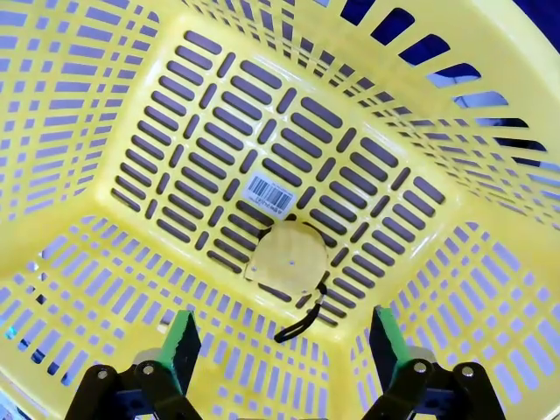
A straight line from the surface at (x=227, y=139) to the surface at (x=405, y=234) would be 165mm long.
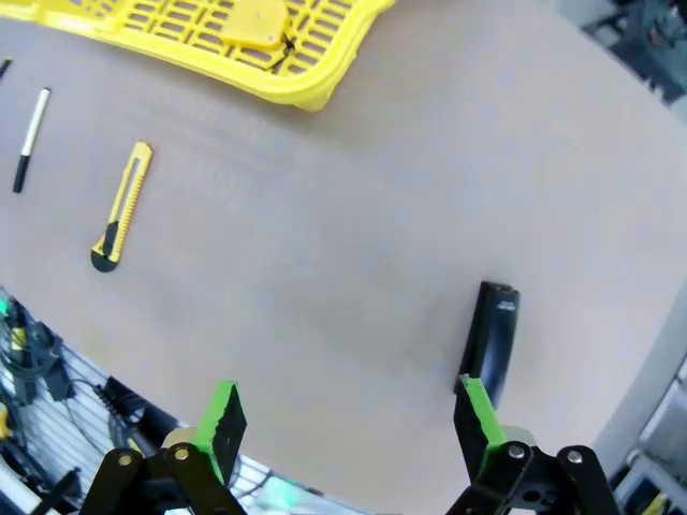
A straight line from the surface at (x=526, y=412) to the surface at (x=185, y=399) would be 379mm long.
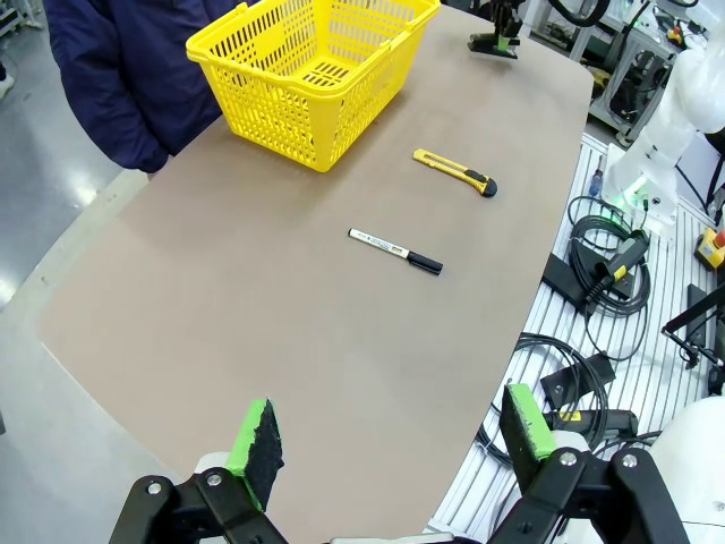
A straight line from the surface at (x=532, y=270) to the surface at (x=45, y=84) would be 3251mm long.
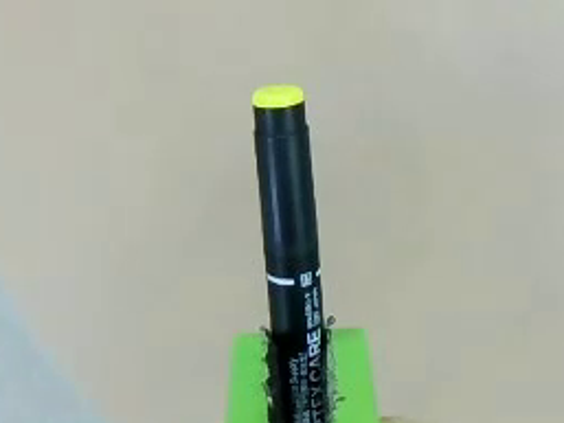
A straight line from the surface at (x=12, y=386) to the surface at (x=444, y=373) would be 1308mm long.
